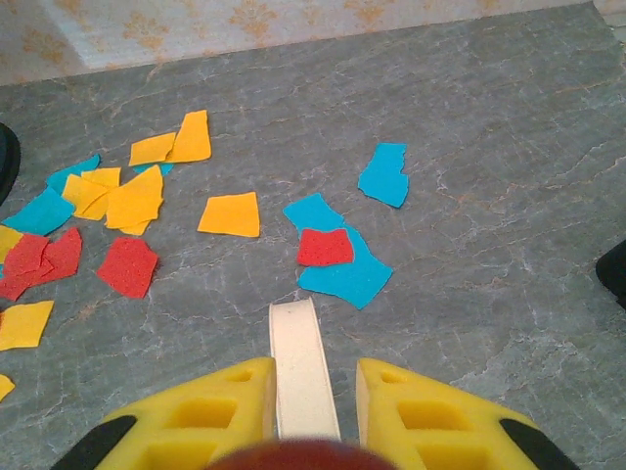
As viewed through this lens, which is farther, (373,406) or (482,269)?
(482,269)

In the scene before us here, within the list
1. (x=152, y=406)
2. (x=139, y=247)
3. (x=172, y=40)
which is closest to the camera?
(x=152, y=406)

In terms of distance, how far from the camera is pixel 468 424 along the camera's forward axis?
63mm

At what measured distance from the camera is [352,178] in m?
0.379

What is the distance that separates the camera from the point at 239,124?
435mm

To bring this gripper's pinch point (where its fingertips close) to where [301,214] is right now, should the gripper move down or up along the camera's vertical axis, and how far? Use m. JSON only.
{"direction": "up", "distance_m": 0.051}

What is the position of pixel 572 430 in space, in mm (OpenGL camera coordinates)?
(173, -135, -257)

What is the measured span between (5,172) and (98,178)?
118 millimetres

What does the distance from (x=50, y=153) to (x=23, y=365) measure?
0.833ft

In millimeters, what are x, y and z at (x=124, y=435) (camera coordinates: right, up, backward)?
(-30, -32, -59)

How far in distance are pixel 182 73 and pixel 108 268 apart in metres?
0.273

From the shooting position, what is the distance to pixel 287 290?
33.2cm

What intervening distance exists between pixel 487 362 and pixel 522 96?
11.11 inches

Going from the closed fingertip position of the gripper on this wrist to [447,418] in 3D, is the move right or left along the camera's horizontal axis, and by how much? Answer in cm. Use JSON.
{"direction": "right", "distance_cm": 2.4}

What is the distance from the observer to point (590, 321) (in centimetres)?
28.8

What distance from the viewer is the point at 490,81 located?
1.366 ft

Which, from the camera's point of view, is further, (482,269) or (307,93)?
(307,93)

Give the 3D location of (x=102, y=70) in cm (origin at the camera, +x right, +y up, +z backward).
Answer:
(-29.7, 22.2, -52.4)

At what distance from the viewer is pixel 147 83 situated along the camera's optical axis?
1.619 feet

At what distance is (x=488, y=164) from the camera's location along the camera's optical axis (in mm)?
365

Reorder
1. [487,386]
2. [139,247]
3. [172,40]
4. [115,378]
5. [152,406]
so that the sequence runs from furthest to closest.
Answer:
[172,40]
[139,247]
[115,378]
[487,386]
[152,406]

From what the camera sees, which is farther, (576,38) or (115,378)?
(576,38)

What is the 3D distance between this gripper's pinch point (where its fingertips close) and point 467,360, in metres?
0.232

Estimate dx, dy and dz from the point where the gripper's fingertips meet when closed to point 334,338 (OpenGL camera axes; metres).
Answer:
(0.013, -0.050, -0.214)

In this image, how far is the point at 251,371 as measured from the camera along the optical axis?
0.082 m

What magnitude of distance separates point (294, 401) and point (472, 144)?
0.321m

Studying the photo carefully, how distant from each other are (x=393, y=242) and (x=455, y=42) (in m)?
0.278
